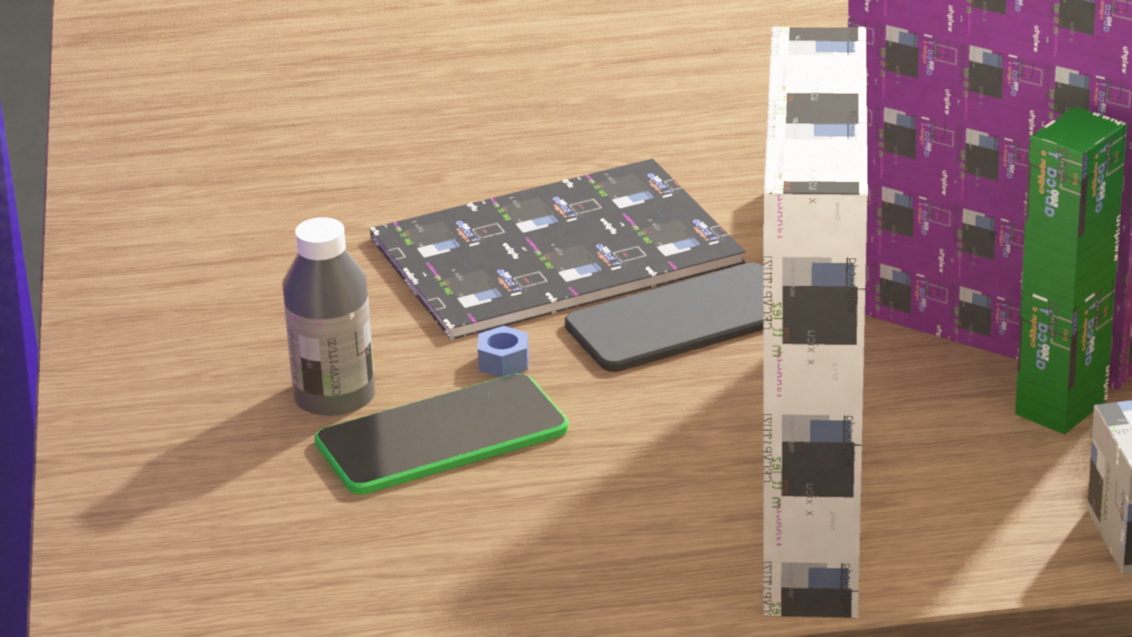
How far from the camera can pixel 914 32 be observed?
6.127 feet

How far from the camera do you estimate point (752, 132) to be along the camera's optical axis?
2.220 metres

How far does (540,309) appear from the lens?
2.008 metres

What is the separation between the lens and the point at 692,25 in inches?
93.49

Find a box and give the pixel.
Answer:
(814, 320)

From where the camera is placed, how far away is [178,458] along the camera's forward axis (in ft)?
6.170

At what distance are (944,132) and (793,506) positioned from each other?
1.070 ft

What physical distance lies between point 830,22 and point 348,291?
0.641 metres

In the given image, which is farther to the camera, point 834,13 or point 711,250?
point 834,13

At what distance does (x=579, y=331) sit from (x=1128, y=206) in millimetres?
371

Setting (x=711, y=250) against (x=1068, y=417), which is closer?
(x=1068, y=417)

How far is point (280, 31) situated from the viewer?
239.1 centimetres

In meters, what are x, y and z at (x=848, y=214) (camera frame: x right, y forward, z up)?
(0.149, 1.578, 0.055)

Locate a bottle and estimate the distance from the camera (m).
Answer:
(327, 323), 1.880 m

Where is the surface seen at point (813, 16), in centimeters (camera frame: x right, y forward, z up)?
(19.6, 238.1, 24.0)

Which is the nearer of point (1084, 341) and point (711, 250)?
point (1084, 341)

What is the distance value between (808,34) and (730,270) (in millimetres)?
333

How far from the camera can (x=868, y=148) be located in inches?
75.98

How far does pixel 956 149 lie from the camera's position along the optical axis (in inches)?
74.48
